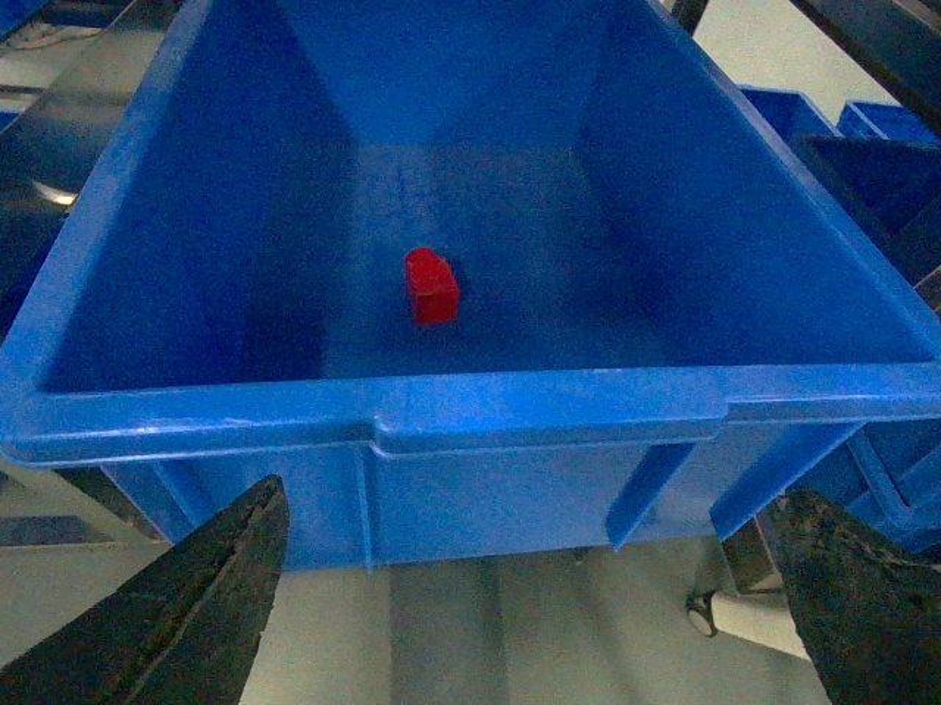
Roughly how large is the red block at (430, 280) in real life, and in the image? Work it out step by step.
Actual span ≈ 5.8 cm
Endpoints: (423, 247), (440, 321)
Apparent span = √((440 − 423)² + (321 − 247)²) = 76 px
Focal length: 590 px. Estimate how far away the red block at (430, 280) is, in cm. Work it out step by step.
Depth = focal length × actual span ÷ apparent span = 590 × 5.8 ÷ 76 = 45.0 cm
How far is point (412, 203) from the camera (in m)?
0.54
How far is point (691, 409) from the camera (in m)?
0.20
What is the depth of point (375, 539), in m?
0.28
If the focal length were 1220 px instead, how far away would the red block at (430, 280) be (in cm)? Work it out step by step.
Depth = focal length × actual span ÷ apparent span = 1220 × 5.8 ÷ 76 = 93.1 cm
